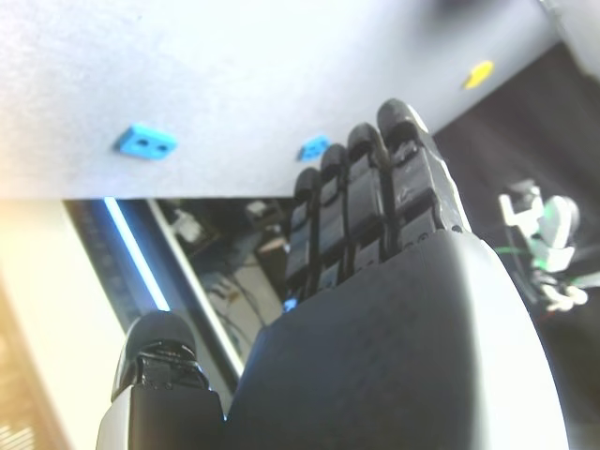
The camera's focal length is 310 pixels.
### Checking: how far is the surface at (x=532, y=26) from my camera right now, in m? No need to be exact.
I'd say 0.53 m.

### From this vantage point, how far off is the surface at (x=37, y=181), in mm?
It's about 241 mm away.

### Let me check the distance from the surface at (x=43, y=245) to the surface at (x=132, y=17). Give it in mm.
Best guess: 426 mm.

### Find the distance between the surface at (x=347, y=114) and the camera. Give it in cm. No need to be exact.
It's 44 cm away.

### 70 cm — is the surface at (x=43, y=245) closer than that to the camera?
Yes.

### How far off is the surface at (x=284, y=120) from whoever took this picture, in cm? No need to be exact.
It's about 36 cm away.

